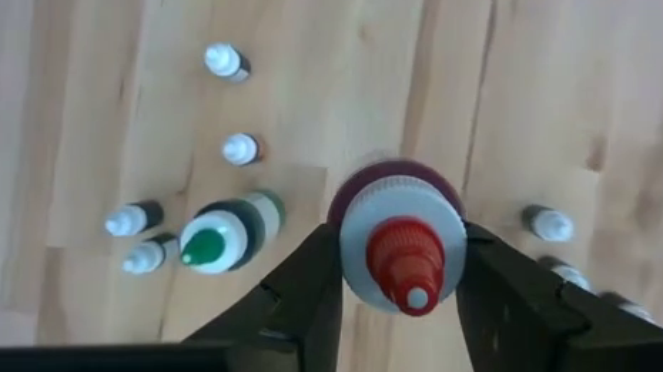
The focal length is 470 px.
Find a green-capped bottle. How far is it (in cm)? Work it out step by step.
Pixel: (233, 224)
Edges: (223, 201), (241, 265)
Apparent size = sqrt((241 - 223)^2 + (265 - 201)^2) = 66 px
Actual size ≈ 3.2 cm
Depth = focal length * actual size / apparent size = 470 * 3.2 / 66 = 22.8 cm
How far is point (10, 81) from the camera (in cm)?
29.9
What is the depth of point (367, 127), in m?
0.299
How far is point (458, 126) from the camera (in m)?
0.298
